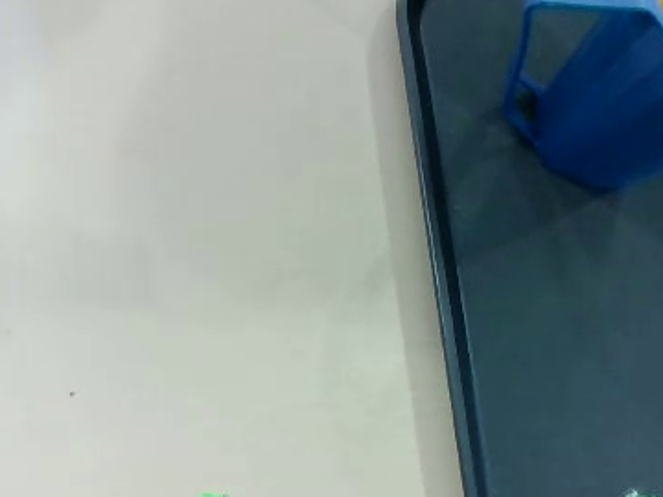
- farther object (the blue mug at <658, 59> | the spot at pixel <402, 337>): spot at pixel <402, 337>
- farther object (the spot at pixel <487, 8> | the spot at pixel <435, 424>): spot at pixel <487, 8>
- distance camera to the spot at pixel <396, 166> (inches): 12
